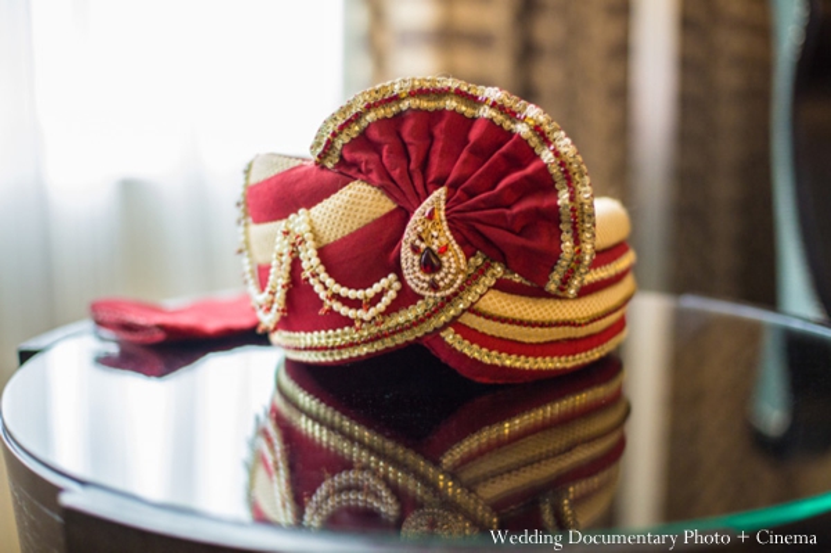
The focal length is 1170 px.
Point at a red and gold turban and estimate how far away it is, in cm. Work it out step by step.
Position in the image: (438, 236)
Opposite edges: (244, 211), (632, 261)
Size in the image = sqrt((632 - 244)^2 + (261 - 211)^2) = 391 px
Real size: about 25.7 cm
Depth = focal length * real size / size in the image = 1170 * 25.7 / 391 = 76.9 cm
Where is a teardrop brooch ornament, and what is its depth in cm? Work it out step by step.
Position in the image: (432, 251)
Opposite edges: (428, 197), (435, 297)
Size in the image = sqrt((435 - 428)^2 + (297 - 197)^2) = 100 px
Real size: about 6.3 cm
Depth = focal length * real size / size in the image = 1170 * 6.3 / 100 = 73.7 cm
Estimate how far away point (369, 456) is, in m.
0.690
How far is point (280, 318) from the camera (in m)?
0.827
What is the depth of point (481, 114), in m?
0.755
